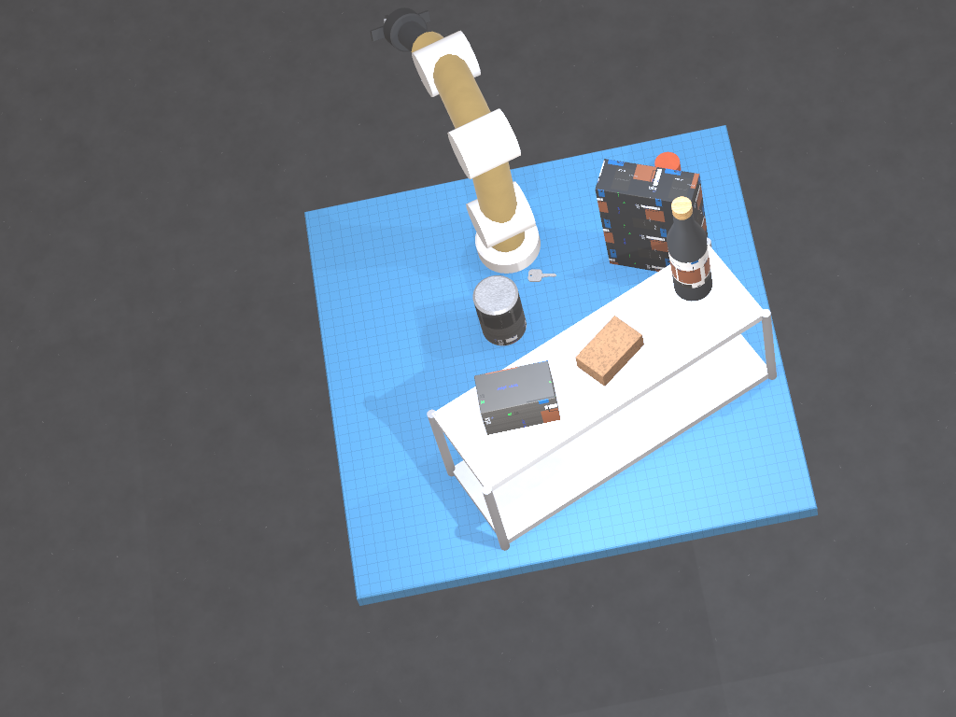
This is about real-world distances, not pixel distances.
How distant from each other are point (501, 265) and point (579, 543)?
0.52m

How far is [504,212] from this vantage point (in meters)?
4.21

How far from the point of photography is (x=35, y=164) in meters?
5.43

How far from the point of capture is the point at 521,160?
17.247ft

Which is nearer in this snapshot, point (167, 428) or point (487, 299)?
point (487, 299)

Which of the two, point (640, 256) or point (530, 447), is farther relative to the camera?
point (640, 256)

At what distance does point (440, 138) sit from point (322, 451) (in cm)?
73.3

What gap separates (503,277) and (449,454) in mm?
309

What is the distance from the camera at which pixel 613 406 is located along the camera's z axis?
13.002 ft

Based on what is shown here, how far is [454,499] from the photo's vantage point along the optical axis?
13.629ft

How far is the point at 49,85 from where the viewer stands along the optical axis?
5525mm

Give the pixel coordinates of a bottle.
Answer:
(688,253)

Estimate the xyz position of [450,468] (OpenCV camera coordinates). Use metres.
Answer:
(-0.044, 0.174, 4.149)

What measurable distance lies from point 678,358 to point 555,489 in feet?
1.00

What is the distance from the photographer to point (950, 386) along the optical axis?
487.1 centimetres

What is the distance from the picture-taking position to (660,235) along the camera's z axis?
4.20m

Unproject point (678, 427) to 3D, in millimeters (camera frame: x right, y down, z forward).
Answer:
(318, 109, 4141)

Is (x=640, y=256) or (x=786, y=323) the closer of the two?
(x=640, y=256)

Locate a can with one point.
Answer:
(499, 310)
